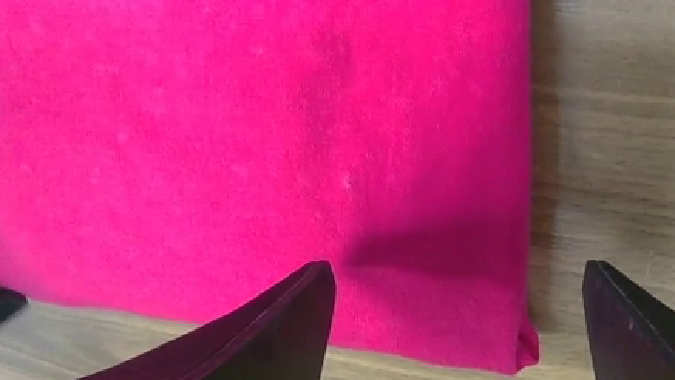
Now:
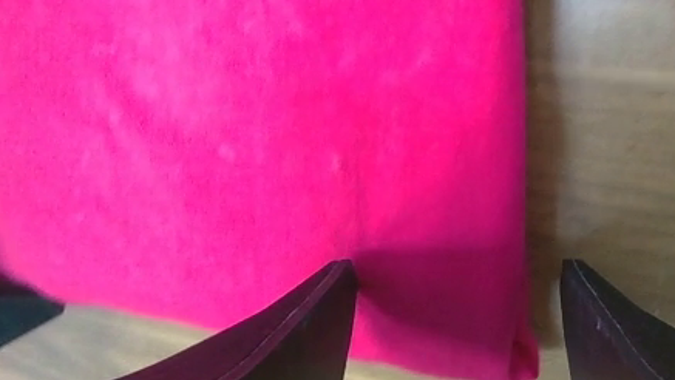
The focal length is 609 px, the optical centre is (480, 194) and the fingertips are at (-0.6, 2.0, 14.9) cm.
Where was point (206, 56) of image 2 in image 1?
[218, 78]
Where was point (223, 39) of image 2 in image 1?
[235, 63]
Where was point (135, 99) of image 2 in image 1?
[145, 120]
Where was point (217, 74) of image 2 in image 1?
[229, 96]
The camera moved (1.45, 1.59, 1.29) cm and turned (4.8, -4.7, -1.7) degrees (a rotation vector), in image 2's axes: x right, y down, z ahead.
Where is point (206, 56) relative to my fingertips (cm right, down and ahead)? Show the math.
In image 1: (218, 78)
Lens distortion: small
Without the rotation = (218, 78) rotated by (-4.8, 4.7, 1.7) degrees = (281, 126)
Shift in x = 281 - 206 = 75 px
Pixels from centre = 281 - 480 = -199 px
Depth = (focal length × move right - pixels from centre × move ahead) / shift = (609 × 1.45 - (-199) × 1.29) / 75 = (883.05 - (-256.71)) / 75 = 1139.76 / 75 = 15.2 cm
Right of the camera = (x - centre x) × depth / focal length = (206 - 480) × 15.2 / 609 = -6.8 cm
Down from the camera = (y - centre y) × depth / focal length = (56 - 194) × 15.2 / 609 = -3.4 cm
Offset = (right, down, depth) - fingertips = (-6.8, -3.4, 15.2) - (-0.6, 2.0, 14.9) = (-6.2, -5.4, 0.3) cm
Between the fingers? no
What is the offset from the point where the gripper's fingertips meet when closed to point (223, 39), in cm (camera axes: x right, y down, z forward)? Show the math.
In image 1: (235, 63)
Lens distortion: small
Without the rotation = (235, 63) rotated by (-4.8, 4.7, 1.7) degrees = (297, 112)
Shift in x = 297 - 223 = 74 px
Pixels from centre = 297 - 480 = -183 px
Depth = (focal length × move right - pixels from centre × move ahead) / shift = (609 × 1.45 - (-183) × 1.29) / 74 = (883.05 - (-236.07)) / 74 = 1119.12 / 74 = 15.1 cm
Right of the camera = (x - centre x) × depth / focal length = (223 - 480) × 15.1 / 609 = -6.4 cm
Down from the camera = (y - centre y) × depth / focal length = (39 - 194) × 15.1 / 609 = -3.8 cm
Offset = (right, down, depth) - fingertips = (-6.4, -3.8, 15.1) - (-0.6, 2.0, 14.9) = (-5.8, -5.8, 0.2) cm
Between the fingers? no
